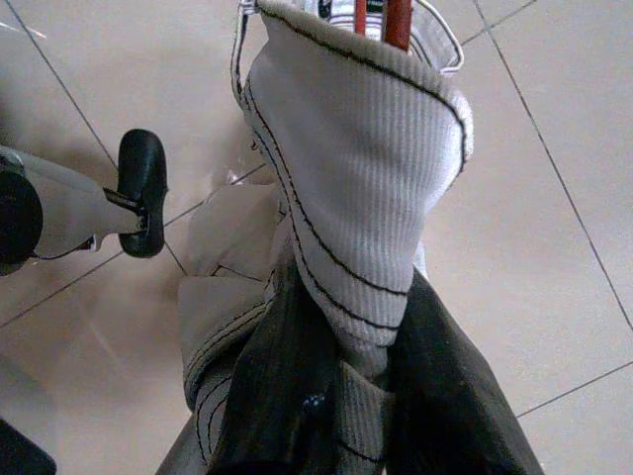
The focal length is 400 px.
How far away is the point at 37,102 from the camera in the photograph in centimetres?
59.1

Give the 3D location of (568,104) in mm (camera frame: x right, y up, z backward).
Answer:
(377, 199, -603)

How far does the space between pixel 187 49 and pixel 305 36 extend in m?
0.587

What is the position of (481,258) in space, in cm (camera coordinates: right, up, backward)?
(26.4, -3.8, -64.9)

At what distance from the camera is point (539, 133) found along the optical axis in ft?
2.007

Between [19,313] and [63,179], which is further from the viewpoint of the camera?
[19,313]

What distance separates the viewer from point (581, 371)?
27.42 inches

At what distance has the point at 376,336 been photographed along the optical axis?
0.061 metres

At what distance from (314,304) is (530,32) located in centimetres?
67.7

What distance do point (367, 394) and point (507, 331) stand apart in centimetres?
70.5

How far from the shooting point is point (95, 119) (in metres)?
0.595

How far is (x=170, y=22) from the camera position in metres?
0.559

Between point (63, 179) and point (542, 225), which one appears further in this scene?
point (542, 225)

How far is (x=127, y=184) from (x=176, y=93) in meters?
0.153

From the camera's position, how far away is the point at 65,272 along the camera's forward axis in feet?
2.081

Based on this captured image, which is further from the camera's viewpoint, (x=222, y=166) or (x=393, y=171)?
(x=222, y=166)

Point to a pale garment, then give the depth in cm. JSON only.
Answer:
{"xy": [356, 168], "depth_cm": 5.8}

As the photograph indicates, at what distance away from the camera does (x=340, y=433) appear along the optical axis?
61mm
